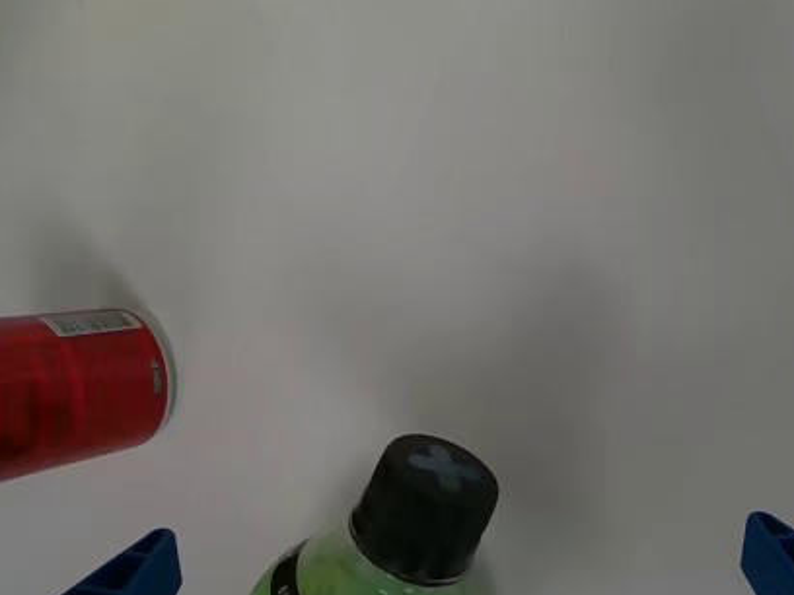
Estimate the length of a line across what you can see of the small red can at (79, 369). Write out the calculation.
Physical size ~ 5.0 cm
Endpoints: (76, 314), (85, 459)
Size in pixels = sqrt((85 - 76)**2 + (459 - 314)**2) = 145 px
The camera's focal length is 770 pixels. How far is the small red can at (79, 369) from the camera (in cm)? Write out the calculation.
Distance = focal length * physical size / size in pixels = 770 * 5.0 / 145 = 26.6 cm
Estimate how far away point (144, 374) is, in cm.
26.4
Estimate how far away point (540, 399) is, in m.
0.203
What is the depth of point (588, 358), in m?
0.195
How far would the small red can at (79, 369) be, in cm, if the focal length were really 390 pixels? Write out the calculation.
Distance = focal length * physical size / size in pixels = 390 * 5.0 / 145 = 13.4 cm
